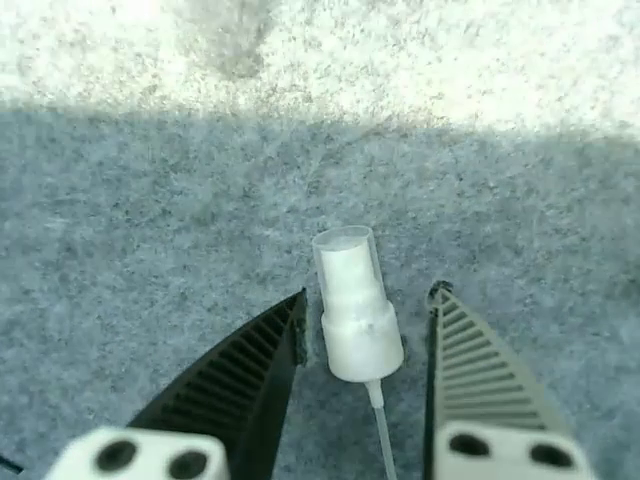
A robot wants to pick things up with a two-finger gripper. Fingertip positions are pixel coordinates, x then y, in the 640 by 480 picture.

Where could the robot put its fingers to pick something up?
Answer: [[286, 309], [429, 281]]

